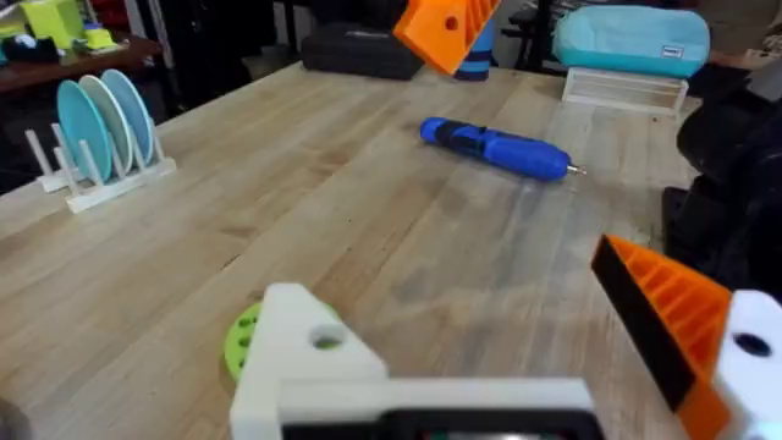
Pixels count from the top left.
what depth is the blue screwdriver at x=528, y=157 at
54.2 cm

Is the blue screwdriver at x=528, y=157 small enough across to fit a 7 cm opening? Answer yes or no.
Yes

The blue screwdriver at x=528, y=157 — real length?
22.2 cm

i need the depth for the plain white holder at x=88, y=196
49.5 cm

